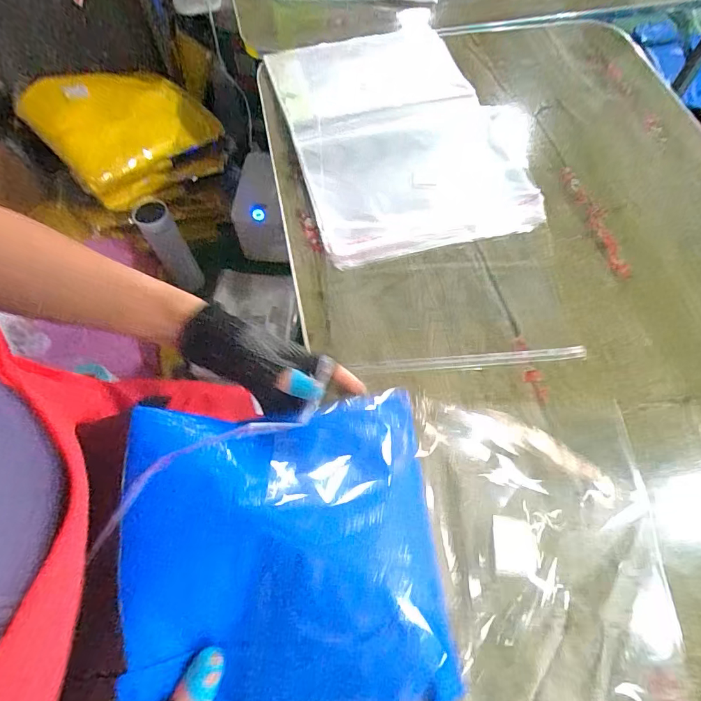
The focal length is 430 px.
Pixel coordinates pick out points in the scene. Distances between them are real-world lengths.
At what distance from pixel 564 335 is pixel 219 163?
76.3cm

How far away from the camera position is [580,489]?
37.7 centimetres

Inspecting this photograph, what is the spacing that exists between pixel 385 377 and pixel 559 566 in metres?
0.22

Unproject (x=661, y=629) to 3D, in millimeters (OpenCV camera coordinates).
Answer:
(247, 220, 331)

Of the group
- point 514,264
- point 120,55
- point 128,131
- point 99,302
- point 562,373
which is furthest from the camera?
point 120,55

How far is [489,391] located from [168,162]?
72.3 centimetres

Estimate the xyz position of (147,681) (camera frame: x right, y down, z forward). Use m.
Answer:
(-0.121, 0.197, 0.263)

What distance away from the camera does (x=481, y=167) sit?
0.54 meters

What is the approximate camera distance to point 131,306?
1.171 ft

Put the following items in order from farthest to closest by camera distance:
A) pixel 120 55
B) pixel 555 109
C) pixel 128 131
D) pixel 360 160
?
1. pixel 120 55
2. pixel 128 131
3. pixel 555 109
4. pixel 360 160

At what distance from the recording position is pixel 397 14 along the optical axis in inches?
27.67

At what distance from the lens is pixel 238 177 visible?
0.93 m

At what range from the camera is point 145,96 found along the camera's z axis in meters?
0.78

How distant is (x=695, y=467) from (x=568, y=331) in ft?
0.55

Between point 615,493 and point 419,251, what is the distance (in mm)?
312

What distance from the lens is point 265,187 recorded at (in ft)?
3.07

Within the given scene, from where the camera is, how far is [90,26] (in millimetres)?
814

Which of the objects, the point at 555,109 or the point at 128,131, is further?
the point at 128,131

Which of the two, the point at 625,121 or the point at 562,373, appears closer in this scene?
the point at 562,373

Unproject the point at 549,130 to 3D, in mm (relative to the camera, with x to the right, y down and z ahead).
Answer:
(280, -309, 594)

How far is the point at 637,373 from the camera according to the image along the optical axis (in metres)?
0.43

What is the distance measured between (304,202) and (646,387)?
423 mm

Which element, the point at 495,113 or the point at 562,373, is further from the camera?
the point at 495,113
